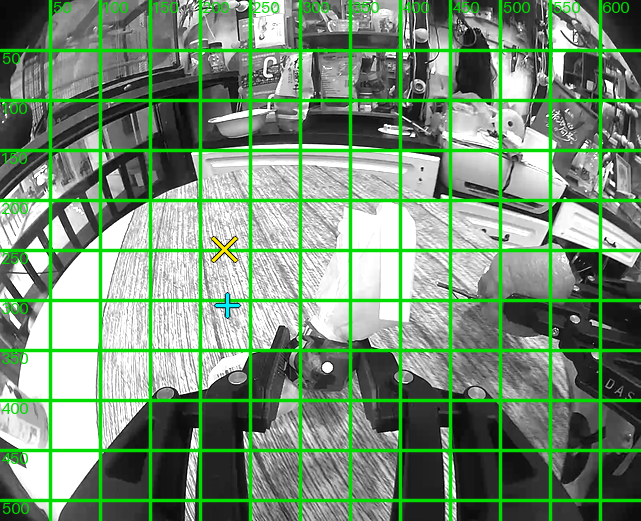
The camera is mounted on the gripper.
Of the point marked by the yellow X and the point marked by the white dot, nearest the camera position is the point marked by the white dot.
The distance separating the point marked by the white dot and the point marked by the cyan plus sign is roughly 16.7cm.
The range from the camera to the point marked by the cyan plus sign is 23.0cm.
